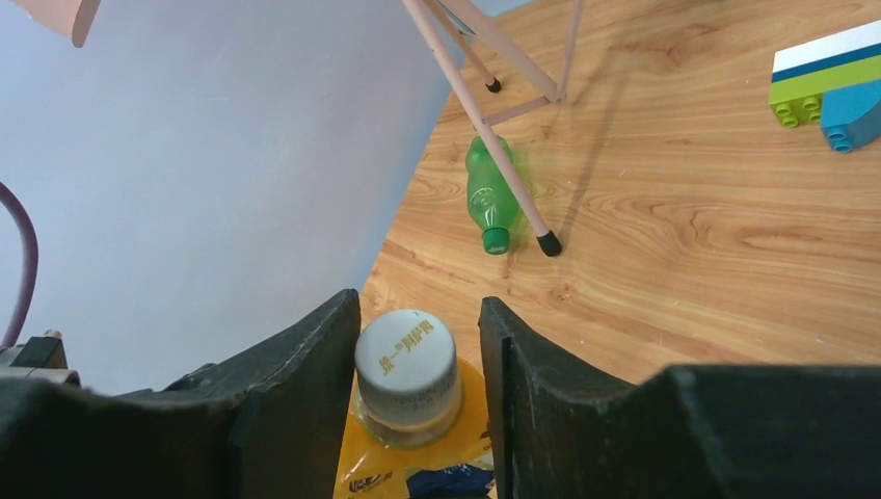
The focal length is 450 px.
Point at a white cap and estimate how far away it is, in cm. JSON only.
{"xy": [405, 362], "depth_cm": 12.4}
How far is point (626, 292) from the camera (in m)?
0.40
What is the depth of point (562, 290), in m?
0.45
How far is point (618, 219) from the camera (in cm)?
43.0
